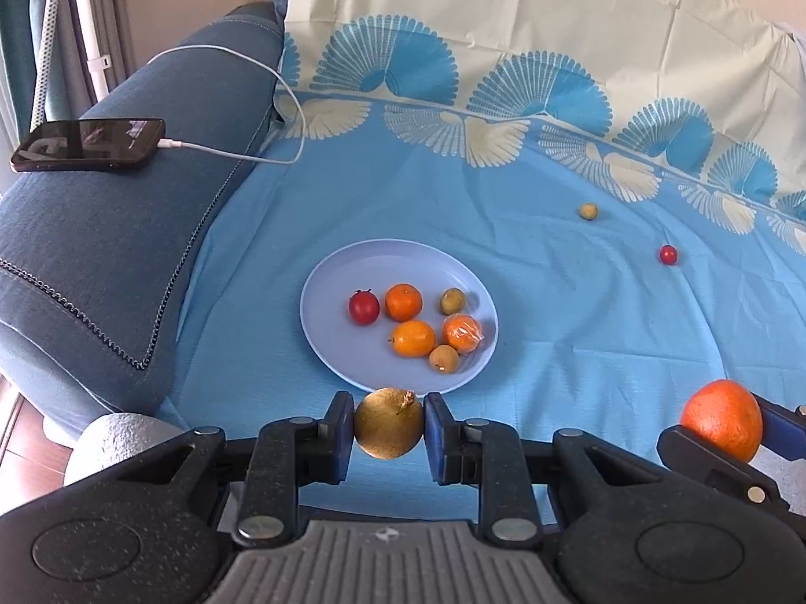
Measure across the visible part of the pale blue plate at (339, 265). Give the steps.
Physical span ≈ 19.7 cm
Edge pixels: (299, 309), (498, 324)
Span in the image = √((498 - 299)² + (324 - 309)²) = 200 px
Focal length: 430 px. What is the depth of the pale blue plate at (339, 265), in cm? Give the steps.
Depth = focal length · physical span / span in the image = 430 · 19.7 / 200 = 42.4 cm
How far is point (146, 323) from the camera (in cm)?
33.1
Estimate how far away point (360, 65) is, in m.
0.67
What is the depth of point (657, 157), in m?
0.72
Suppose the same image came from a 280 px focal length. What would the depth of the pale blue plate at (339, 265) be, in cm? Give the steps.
Depth = focal length · physical span / span in the image = 280 · 19.7 / 200 = 27.6 cm
